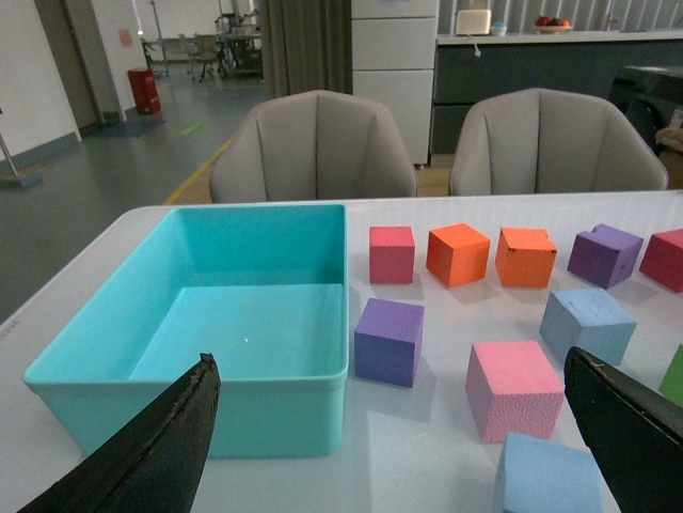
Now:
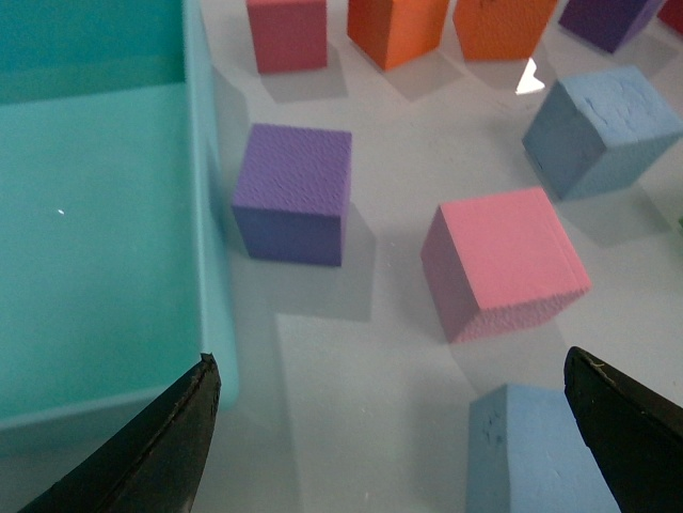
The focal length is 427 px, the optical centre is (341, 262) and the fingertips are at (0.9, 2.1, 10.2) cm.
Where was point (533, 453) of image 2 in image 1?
[521, 466]
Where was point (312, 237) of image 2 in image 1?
[396, 360]
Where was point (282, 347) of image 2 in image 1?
[369, 430]
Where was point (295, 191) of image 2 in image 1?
[390, 329]
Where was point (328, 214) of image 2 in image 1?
[407, 341]
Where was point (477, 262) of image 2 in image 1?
[493, 371]
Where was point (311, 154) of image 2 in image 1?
[400, 313]
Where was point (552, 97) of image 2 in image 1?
[549, 301]
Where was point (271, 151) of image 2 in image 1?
[378, 309]
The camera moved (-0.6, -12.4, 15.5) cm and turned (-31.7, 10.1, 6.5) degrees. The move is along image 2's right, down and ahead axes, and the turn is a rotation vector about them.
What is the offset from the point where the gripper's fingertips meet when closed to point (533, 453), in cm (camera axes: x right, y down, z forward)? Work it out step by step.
In image 1: (521, 466)
Lens distortion: small
Corrected for the turn = (521, 466) rotated by (31.7, -10.1, -6.5) degrees = (432, 198)
Shift in y = 198 - 453 = -255 px
Pixels from centre = 198 - 262 = -64 px
Depth = (focal length * move down - pixels from centre * move ahead) / shift = (427 * (-12.4) - (-64) * 15.5) / (-255) = (-5294.8 - (-992)) / (-255) = -4302.8 / (-255) = 16.9 cm
Right of the camera = (x - centre x) * depth / focal length = (533 - 341) * 16.9 / 427 = 7.6 cm
Down from the camera = (y - centre y) * depth / focal length = (453 - 262) * 16.9 / 427 = 7.6 cm
From the fingertips = (right, down, depth) - fingertips = (7.6, 7.6, 16.9) - (0.9, 2.1, 10.2) = (6.7, 5.5, 6.7) cm
Would closing now pinch that exact spot? no
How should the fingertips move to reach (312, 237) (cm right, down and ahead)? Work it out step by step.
In image 1: (396, 360)
Lens distortion: small
Corrected for the turn = (396, 360) rotated by (31.7, -10.1, -6.5) degrees = (316, 114)
Shift in y = 114 - 237 = -123 px
Pixels from centre = 114 - 262 = -148 px
Depth = (focal length * move down - pixels from centre * move ahead) / shift = (427 * (-12.4) - (-148) * 15.5) / (-123) = (-5294.8 - (-2294)) / (-123) = -3000.8 / (-123) = 24.4 cm
Right of the camera = (x - centre x) * depth / focal length = (312 - 341) * 24.4 / 427 = -1.7 cm
Down from the camera = (y - centre y) * depth / focal length = (237 - 262) * 24.4 / 427 = -1.4 cm
From the fingertips = (right, down, depth) - fingertips = (-1.7, -1.4, 24.4) - (0.9, 2.1, 10.2) = (-2.6, -3.5, 14.2) cm
Would closing now pinch that exact spot? no
